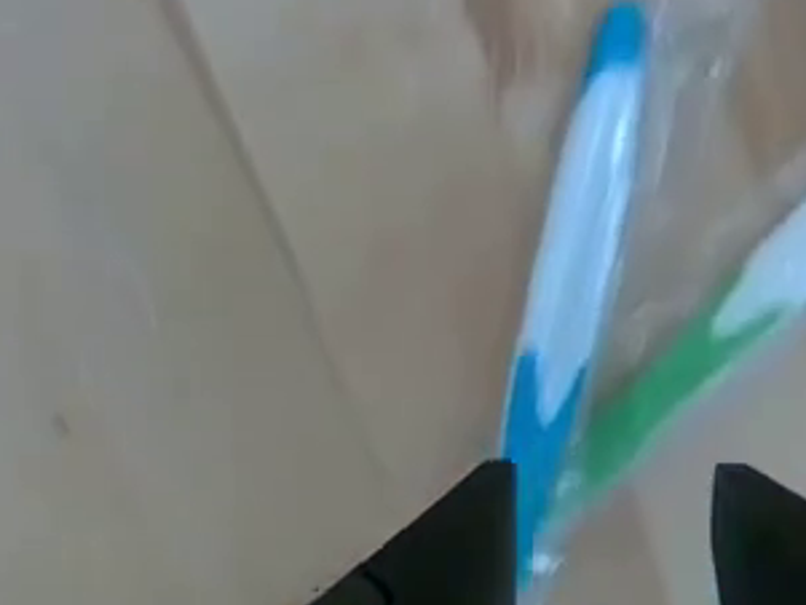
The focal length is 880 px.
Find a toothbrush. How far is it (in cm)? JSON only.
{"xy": [571, 282], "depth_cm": 15.6}
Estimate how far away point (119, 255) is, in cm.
15.0
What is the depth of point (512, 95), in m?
0.15
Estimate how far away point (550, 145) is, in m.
0.15
